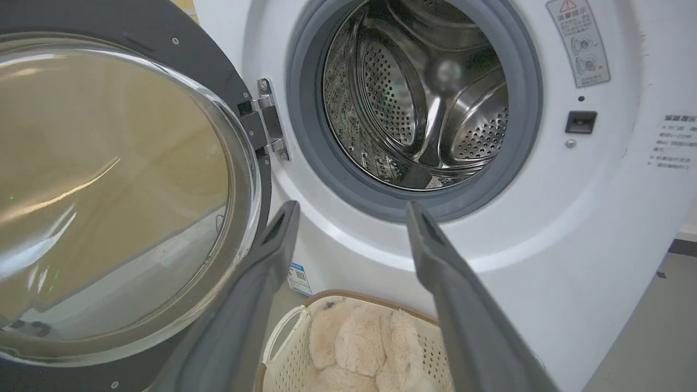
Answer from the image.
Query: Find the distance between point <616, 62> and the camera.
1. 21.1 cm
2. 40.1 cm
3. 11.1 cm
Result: 1. 21.1 cm
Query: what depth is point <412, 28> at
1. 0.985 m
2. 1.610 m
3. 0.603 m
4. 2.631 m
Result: 3. 0.603 m
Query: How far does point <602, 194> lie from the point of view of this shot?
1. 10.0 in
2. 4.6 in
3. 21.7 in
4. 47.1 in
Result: 1. 10.0 in
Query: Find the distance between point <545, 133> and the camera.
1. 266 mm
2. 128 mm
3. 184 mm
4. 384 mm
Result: 1. 266 mm
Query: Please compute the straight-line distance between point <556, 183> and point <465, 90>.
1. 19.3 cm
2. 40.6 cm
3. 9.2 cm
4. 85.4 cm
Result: 2. 40.6 cm
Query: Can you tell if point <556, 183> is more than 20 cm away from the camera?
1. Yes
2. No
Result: 1. Yes
